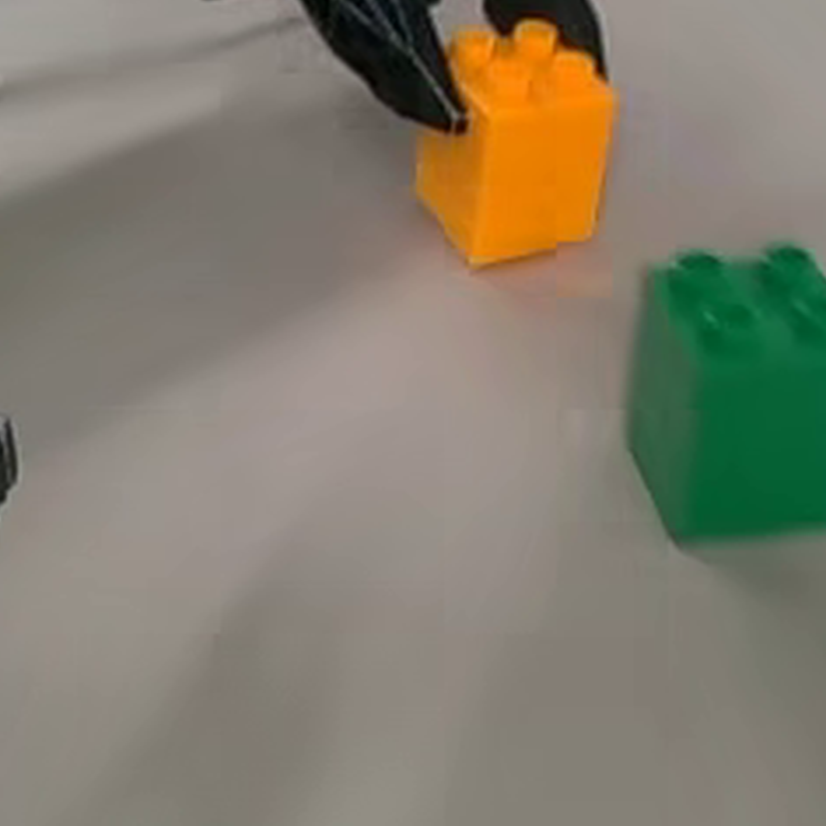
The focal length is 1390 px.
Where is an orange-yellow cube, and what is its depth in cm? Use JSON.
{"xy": [509, 187], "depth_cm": 29.8}
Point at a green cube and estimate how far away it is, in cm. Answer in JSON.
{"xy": [750, 355], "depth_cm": 21.9}
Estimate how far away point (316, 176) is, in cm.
34.8
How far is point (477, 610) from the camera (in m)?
0.22
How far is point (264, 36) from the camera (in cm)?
42.4
